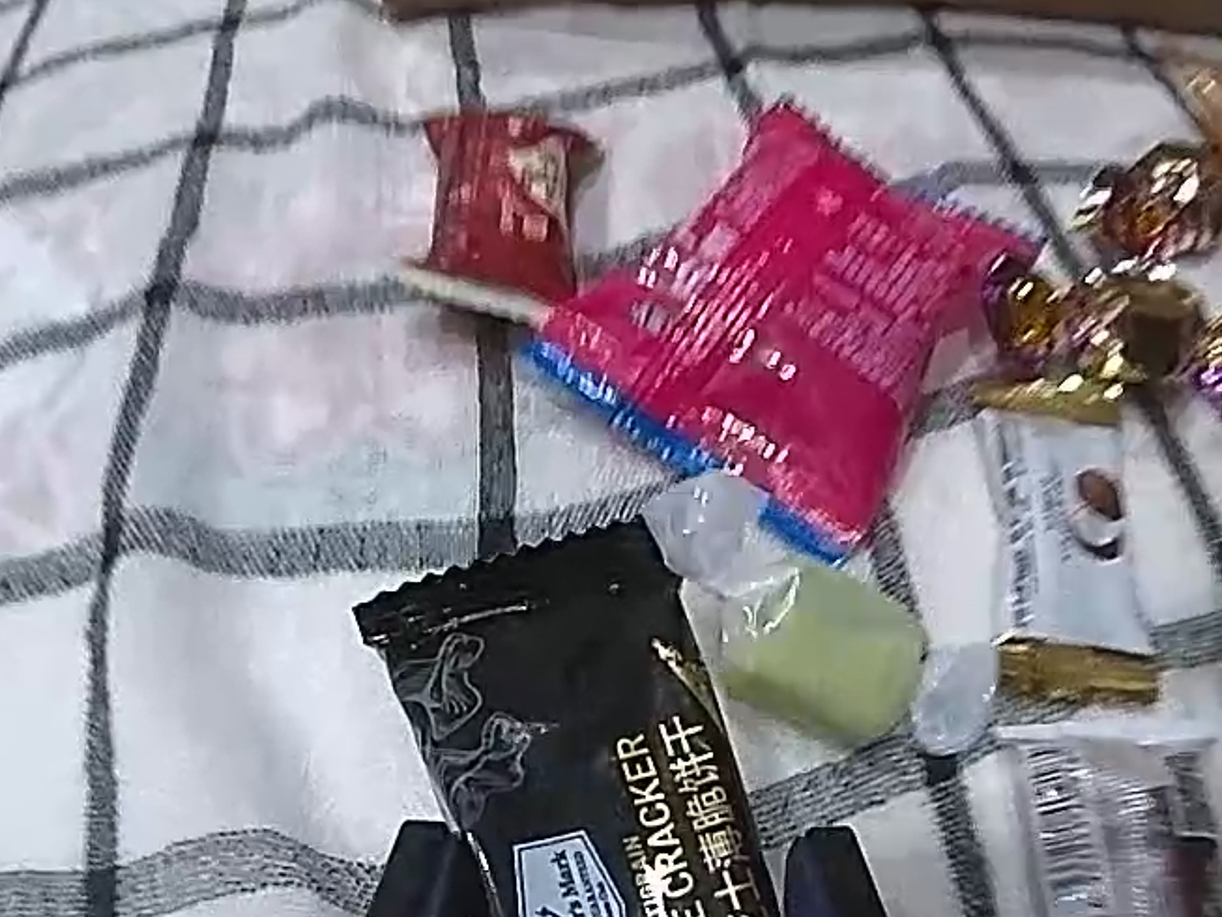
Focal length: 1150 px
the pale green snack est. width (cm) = 3
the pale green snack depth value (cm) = 15
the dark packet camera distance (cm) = 13
